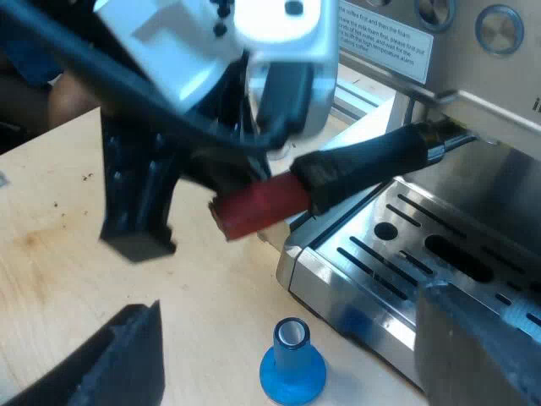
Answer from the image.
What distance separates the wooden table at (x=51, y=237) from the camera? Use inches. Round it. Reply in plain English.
20 inches or so.
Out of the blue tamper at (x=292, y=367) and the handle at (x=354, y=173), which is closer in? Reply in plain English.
The handle is closest.
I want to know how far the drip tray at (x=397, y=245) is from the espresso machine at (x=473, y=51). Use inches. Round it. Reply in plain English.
It's about 8 inches.
